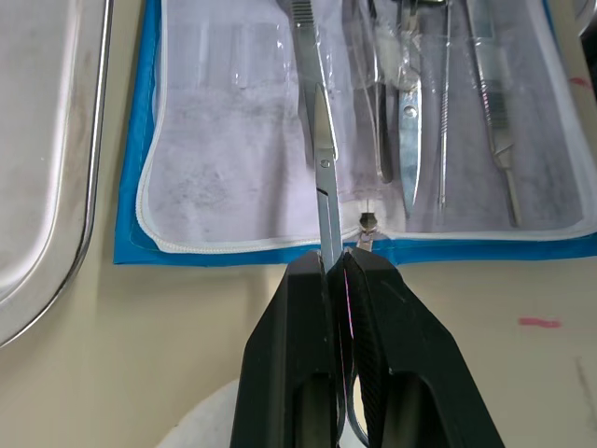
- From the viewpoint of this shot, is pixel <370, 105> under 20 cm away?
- Yes
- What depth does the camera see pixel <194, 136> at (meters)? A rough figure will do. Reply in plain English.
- From the viewpoint of this photo, pixel <194, 136> is 0.15 m away.
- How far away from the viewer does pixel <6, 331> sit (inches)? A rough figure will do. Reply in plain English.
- The depth of pixel <6, 331> is 5 in.
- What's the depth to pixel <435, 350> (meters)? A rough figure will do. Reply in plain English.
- The z-distance from the camera to pixel <435, 350> is 0.06 m.
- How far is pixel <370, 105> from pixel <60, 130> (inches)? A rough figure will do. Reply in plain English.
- The actual distance between pixel <370, 105> and pixel <60, 130> is close to 5 in.
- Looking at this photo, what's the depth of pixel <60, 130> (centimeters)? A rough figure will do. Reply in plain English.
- Pixel <60, 130> lies at roughly 15 cm from the camera.
